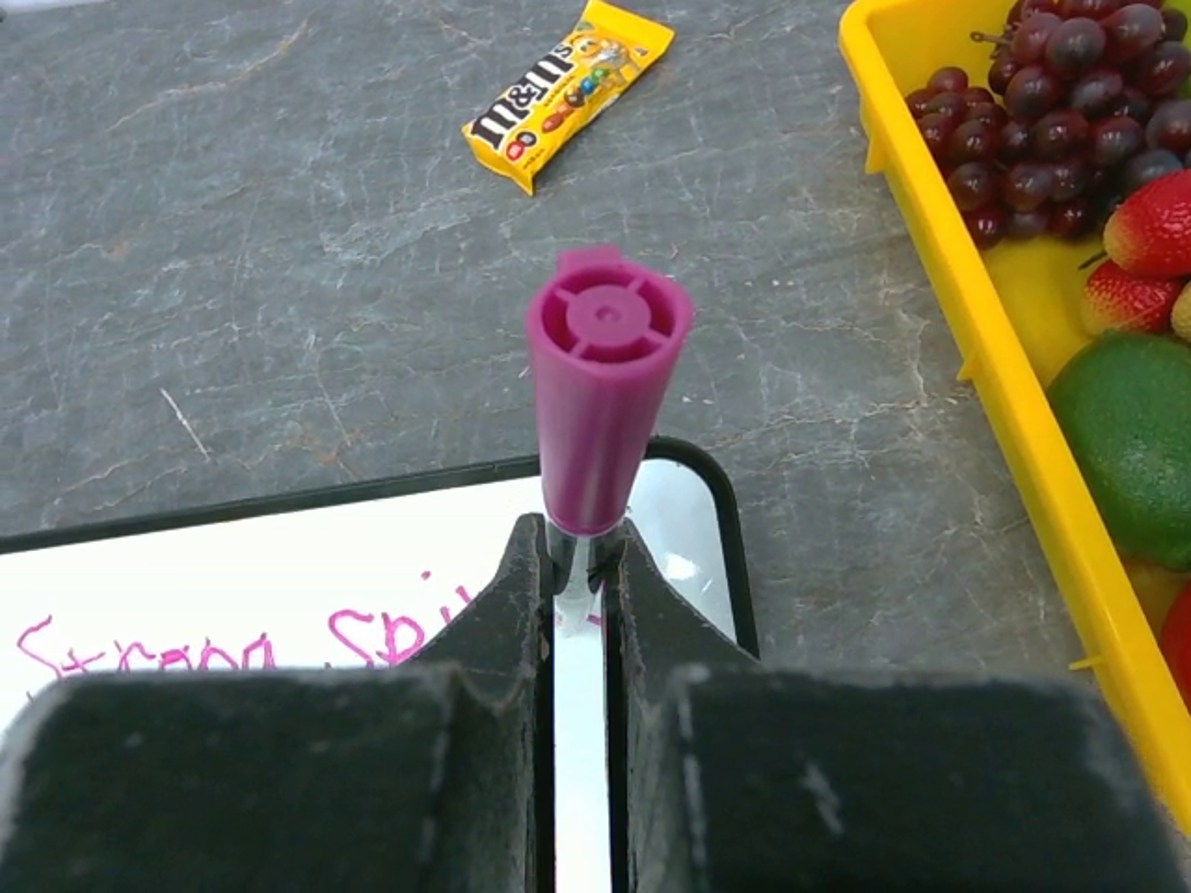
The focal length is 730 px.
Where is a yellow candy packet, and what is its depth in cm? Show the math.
Position in the image: (615, 45)
Edges: (538, 61), (597, 116)
Apparent size = √((597 − 538)² + (116 − 61)²) = 81 px
True size ≈ 5.1 cm
Distance = focal length × true size ÷ apparent size = 730 × 5.1 ÷ 81 = 46.0 cm
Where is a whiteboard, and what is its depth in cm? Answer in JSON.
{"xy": [348, 585], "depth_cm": 21.6}
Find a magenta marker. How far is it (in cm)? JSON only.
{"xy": [609, 320], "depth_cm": 6.1}
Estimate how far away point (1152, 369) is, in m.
0.25
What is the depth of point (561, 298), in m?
0.06
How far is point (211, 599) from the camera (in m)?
0.23
